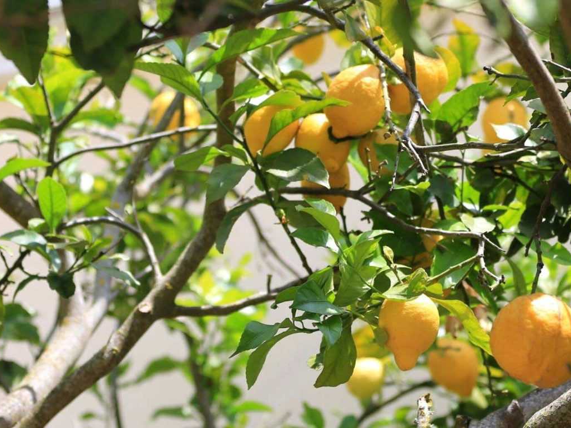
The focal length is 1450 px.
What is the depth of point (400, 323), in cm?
114.1
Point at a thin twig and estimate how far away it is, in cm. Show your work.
Pixel: (137, 140)
Edges: (55, 162), (216, 126)
Size in the image = sqrt((216 - 55)**2 + (162 - 126)**2) = 165 px
True size ~ 17.0 cm
Distance = focal length * true size / size in the image = 1450 * 17.0 / 165 = 149.4 cm
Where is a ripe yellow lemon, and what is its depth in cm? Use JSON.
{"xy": [538, 339], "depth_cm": 111.6}
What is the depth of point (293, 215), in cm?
130.5
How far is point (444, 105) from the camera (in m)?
1.34
